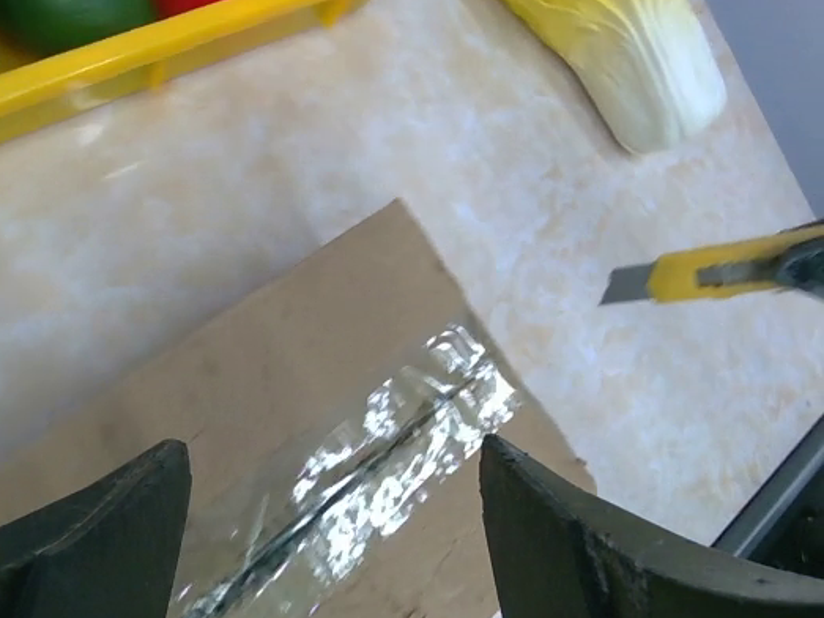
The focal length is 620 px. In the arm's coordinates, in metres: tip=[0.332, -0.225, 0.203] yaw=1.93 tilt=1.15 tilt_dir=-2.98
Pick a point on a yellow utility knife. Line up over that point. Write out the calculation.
Yellow utility knife: pixel (783, 262)
Going straight down, the gripper lands at: (245, 477)
Gap right in the picture ≈ 0.183 m
Gap up in the picture ≈ 0.079 m
Picture right, in the arm's axes = (cos(yaw), sin(yaw)) = (cos(1.93), sin(1.93)) = (-0.352, 0.936)
Picture up, in the arm's axes = (-sin(yaw), cos(yaw)) = (-0.936, -0.352)
Move = gap right * picture right + gap up * picture up = 0.183 * (-0.352, 0.936) + 0.079 * (-0.936, -0.352) = (-0.138, 0.143) m
Target = tip + move = (0.332, -0.225) + (-0.138, 0.143) = (0.194, -0.082) m
Length of the move = sqrt((-0.138)^2 + 0.143^2) = 0.199 m
Lined up to begin with (within 0.02 m)? 0.199 >= 0.02, so no
